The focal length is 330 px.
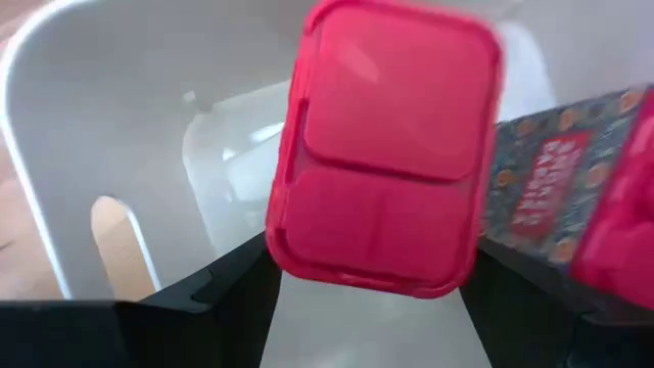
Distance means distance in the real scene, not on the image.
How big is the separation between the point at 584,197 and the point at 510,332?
4.0cm

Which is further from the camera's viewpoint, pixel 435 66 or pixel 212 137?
pixel 212 137

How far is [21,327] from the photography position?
0.037 meters

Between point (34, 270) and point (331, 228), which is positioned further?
point (34, 270)

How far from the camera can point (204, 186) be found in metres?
0.158

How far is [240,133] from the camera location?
0.521 ft

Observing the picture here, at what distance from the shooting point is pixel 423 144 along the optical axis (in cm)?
7.2

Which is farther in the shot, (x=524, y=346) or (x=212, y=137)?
(x=212, y=137)

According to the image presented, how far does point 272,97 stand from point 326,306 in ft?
0.346

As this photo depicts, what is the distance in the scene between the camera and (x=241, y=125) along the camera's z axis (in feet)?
0.520

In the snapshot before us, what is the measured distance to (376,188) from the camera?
7.2cm

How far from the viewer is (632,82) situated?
174 mm

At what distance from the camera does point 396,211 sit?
7.2 centimetres

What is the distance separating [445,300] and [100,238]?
17.1 centimetres

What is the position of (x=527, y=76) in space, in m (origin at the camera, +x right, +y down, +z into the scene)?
(0.102, -0.057, 0.169)

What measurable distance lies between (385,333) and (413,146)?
0.413 ft

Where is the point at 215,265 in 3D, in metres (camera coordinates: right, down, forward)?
(-0.027, 0.018, 0.077)

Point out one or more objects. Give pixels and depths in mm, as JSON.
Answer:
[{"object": "red flat-lidded spice box", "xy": [383, 148], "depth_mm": 71}]
